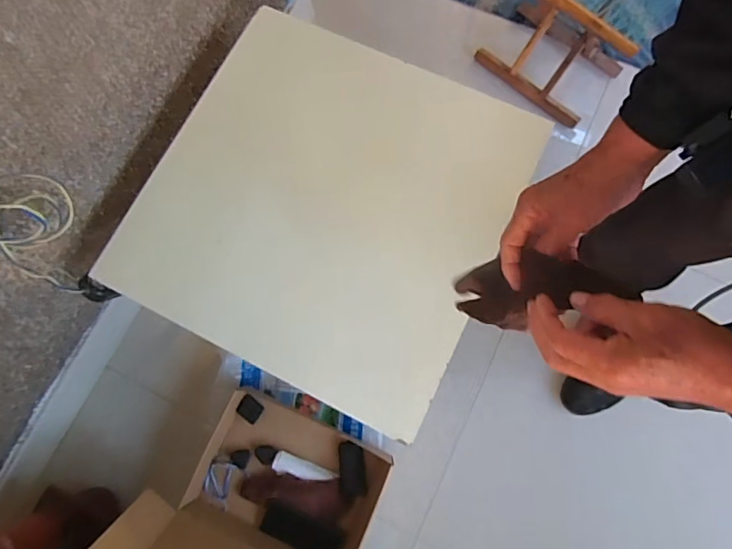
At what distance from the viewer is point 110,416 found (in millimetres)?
1129

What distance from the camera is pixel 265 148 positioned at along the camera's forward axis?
2.786 feet

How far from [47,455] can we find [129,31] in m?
0.890

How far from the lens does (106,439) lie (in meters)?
1.125

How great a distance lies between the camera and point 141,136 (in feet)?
2.977

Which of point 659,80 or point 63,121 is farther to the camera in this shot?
point 63,121

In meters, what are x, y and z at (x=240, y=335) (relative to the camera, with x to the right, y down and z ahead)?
(-0.206, 0.097, 0.799)

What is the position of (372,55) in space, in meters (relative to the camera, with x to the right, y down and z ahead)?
(0.011, -0.407, 0.876)

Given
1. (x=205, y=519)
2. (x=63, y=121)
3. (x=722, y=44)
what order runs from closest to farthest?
(x=722, y=44)
(x=63, y=121)
(x=205, y=519)

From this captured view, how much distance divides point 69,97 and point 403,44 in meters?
0.870

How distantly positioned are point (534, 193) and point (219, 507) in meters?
0.940

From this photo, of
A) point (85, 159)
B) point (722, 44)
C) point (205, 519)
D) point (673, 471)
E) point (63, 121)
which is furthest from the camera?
point (673, 471)

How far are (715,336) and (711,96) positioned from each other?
0.175m

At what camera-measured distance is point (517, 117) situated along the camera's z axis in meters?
0.851

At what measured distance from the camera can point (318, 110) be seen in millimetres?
863

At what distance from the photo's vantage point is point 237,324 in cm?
80.2

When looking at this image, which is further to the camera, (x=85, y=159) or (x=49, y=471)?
(x=49, y=471)

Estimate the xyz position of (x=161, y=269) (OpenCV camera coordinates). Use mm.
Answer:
(-333, -11, 787)

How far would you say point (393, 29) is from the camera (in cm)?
128.8

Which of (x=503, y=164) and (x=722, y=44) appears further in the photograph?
(x=503, y=164)

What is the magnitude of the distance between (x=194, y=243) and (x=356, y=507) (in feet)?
2.033

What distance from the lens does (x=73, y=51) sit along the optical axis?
685 mm

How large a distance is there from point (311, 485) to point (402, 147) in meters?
0.707
